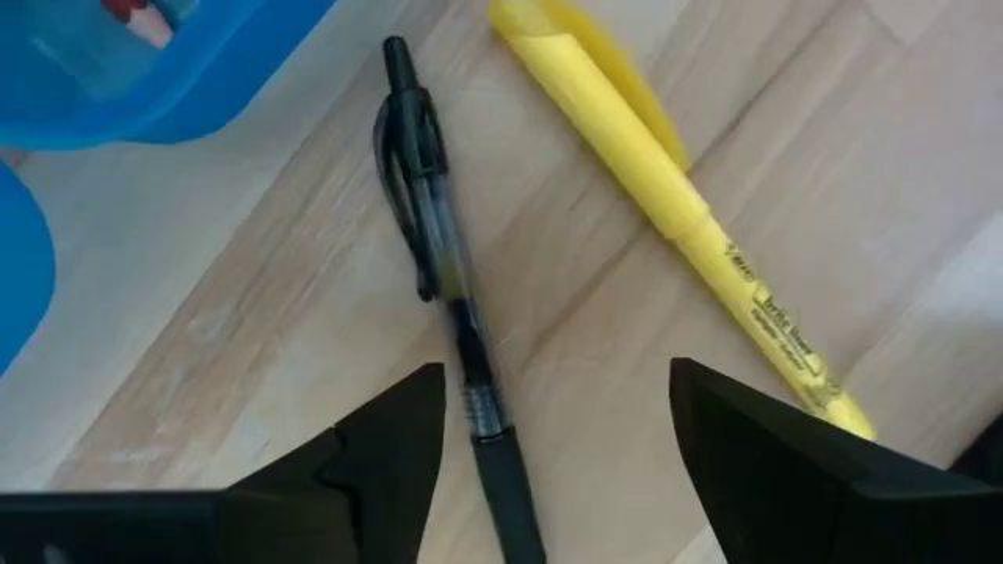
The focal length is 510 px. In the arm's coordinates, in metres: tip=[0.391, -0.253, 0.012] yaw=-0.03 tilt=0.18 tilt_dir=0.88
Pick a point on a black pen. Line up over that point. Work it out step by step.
Black pen: at (447, 290)
Where the gripper would land: (543, 358)
Offset right in the picture: about -0.022 m
Offset up in the picture: about 0.017 m
Picture right, in the arm's axes = (cos(yaw), sin(yaw)) = (cos(-0.03), sin(-0.03)) = (1.000, -0.030)
Picture up, in the arm's axes = (-sin(yaw), cos(yaw)) = (0.030, 1.000)
Move = offset right * picture right + offset up * picture up = -0.022 * (1.000, -0.030) + 0.017 * (0.030, 1.000) = (-0.021, 0.018) m
Target = tip + move = (0.391, -0.253) + (-0.021, 0.018) = (0.370, -0.235) m
Distance to move = sqrt((-0.021)^2 + 0.018^2) = 0.028 m
Lined up before the move (within 0.02 m)? 0.028 >= 0.02, so no
